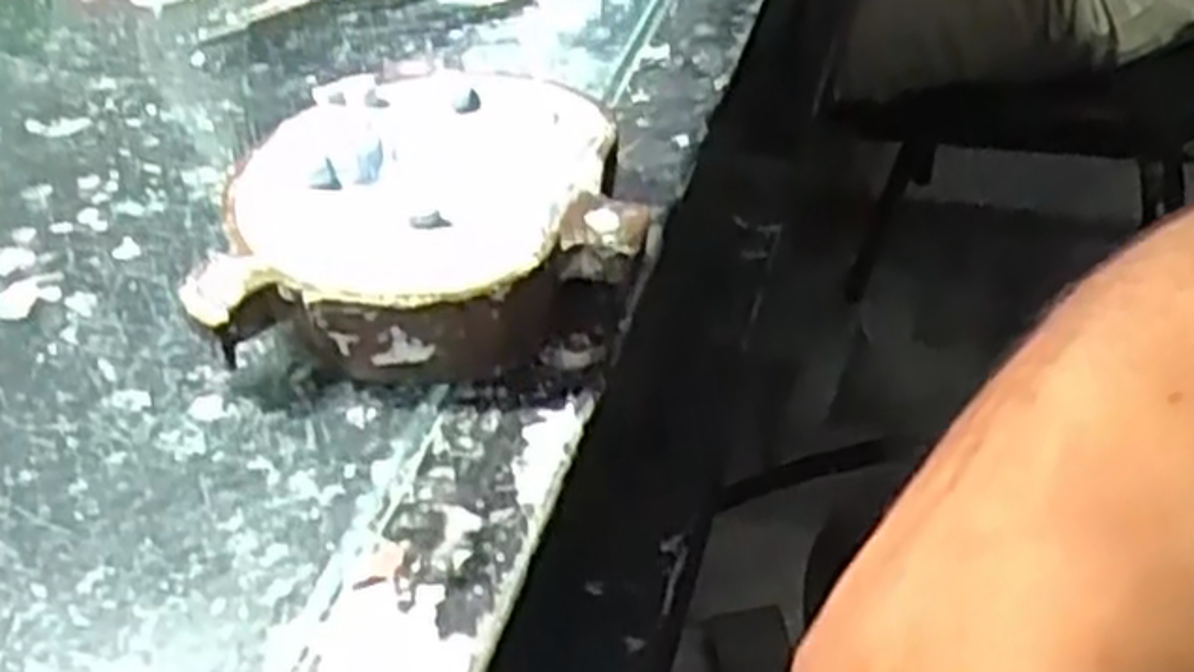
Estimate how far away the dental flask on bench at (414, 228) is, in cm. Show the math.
Opposite edges: (187, 275), (634, 272)
True size ≈ 10.7 cm
Apparent size = √((634 - 187)² + (275 - 272)²) = 447 px
Focal length ≈ 1270 px
Depth = focal length × true size / apparent size = 1270 × 10.7 / 447 = 30.4 cm
